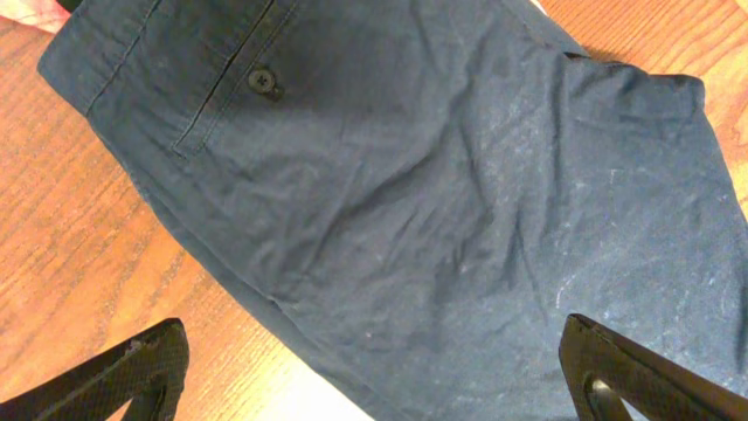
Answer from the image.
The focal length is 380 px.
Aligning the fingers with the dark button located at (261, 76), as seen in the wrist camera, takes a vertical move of 48 mm up.
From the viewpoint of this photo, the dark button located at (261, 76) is 236 mm away.
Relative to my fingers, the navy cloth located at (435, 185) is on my right.
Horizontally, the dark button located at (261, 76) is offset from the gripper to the left.
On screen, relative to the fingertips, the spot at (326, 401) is lower.
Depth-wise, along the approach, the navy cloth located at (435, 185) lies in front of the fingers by 161 mm.
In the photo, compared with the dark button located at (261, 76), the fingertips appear lower.
